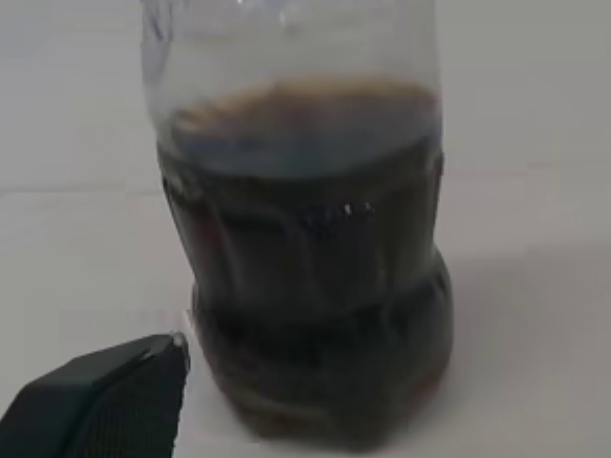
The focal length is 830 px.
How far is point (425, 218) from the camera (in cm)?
18.7
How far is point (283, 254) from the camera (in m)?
0.174
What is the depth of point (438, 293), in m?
0.199
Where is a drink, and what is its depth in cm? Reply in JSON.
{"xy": [302, 182], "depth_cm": 16.7}
